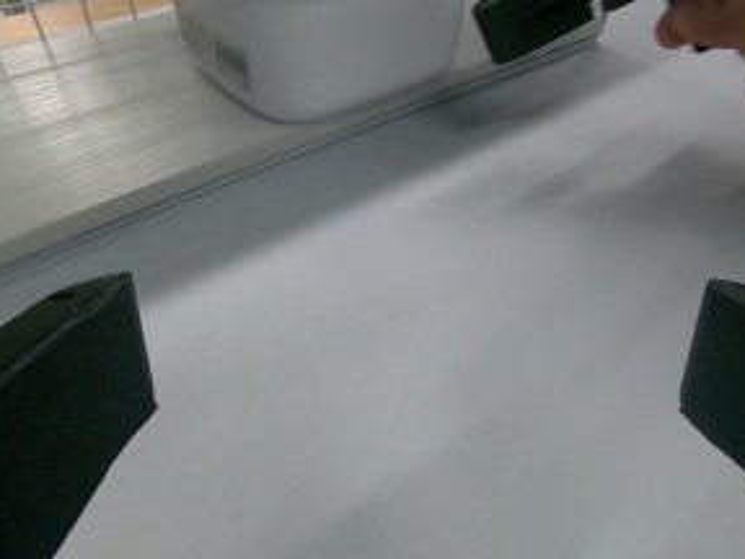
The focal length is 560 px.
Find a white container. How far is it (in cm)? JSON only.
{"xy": [306, 58], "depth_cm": 23.6}
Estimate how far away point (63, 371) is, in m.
0.07
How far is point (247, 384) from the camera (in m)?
0.18
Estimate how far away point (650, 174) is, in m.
0.26
